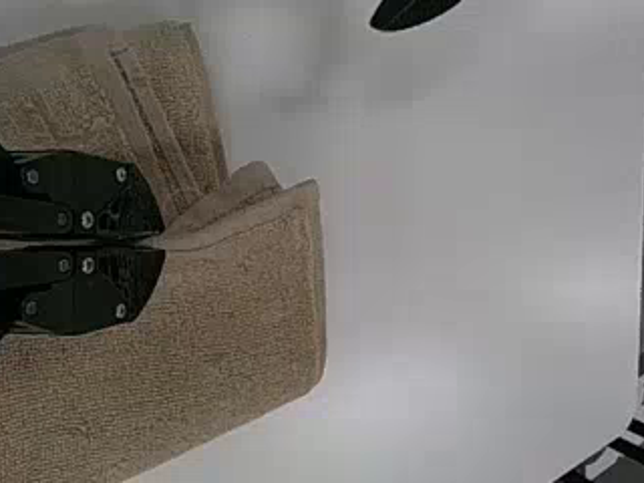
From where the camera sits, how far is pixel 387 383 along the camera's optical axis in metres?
0.346

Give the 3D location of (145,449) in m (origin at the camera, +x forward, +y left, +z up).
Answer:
(0.230, 0.094, -0.111)

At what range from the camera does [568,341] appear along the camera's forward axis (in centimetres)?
45.8

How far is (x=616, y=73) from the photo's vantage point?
1.435 ft

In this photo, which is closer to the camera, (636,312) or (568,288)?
(568,288)

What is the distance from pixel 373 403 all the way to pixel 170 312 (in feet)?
0.628

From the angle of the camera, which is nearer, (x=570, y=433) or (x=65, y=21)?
(x=65, y=21)

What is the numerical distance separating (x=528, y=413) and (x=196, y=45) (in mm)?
444

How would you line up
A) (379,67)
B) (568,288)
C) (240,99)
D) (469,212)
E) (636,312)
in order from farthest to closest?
(636,312), (568,288), (469,212), (379,67), (240,99)

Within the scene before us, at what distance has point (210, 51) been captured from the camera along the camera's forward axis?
24.8cm

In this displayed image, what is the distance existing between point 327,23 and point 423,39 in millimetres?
81

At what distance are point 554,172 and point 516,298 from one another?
4.87 inches

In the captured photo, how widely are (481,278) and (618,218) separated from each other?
209 millimetres

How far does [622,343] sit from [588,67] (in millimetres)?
315

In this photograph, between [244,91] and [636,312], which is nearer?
[244,91]

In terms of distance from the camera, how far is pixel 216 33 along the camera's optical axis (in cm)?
24.8

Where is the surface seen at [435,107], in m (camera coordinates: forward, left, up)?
(0.332, -0.086, 0.101)

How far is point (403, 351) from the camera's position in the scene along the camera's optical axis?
350mm

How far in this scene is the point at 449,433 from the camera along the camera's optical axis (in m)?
0.390

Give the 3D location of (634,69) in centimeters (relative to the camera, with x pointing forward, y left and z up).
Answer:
(45.2, -32.0, 17.7)

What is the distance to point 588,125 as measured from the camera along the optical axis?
42.6 cm

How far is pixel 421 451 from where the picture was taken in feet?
1.234

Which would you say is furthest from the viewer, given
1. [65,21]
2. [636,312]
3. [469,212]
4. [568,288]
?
[636,312]
